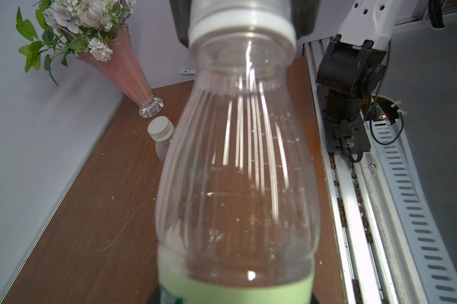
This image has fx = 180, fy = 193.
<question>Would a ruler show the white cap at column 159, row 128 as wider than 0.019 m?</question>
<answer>Yes</answer>
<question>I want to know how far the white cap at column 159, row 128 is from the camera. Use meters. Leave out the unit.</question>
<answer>0.290</answer>
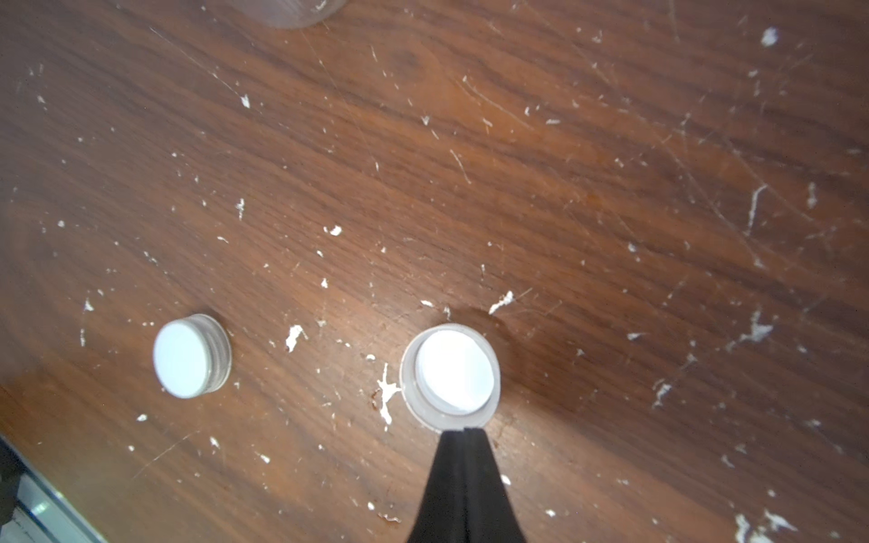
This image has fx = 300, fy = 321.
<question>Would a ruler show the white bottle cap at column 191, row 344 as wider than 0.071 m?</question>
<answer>No</answer>
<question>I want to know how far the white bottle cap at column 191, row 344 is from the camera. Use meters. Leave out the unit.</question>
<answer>0.159</answer>
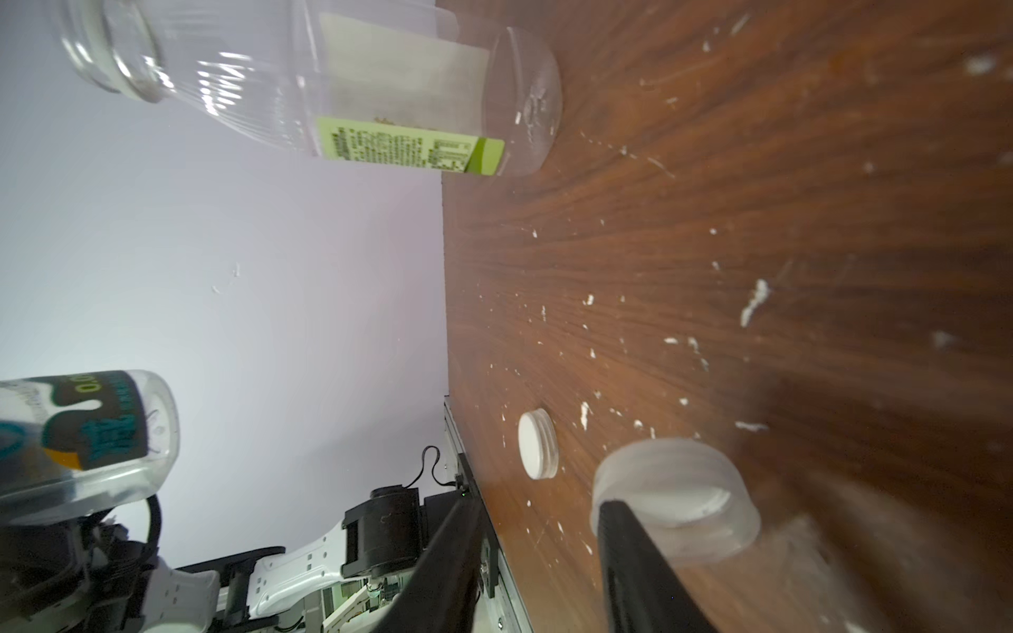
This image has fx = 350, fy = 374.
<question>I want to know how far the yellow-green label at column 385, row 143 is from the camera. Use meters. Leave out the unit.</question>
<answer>0.181</answer>
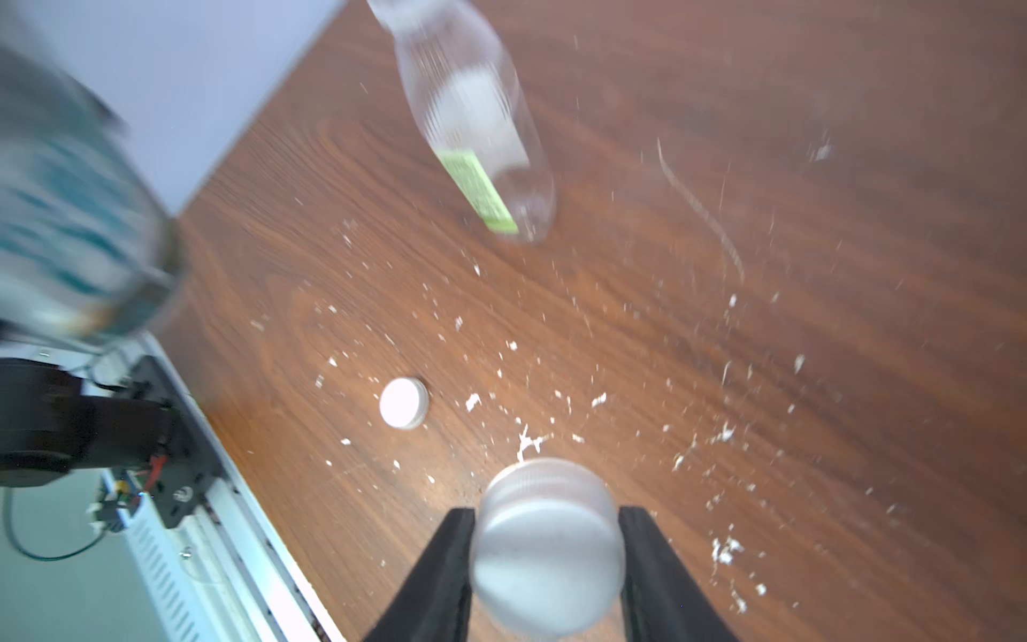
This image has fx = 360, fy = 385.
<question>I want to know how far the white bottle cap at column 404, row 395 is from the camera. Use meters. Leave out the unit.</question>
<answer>0.318</answer>
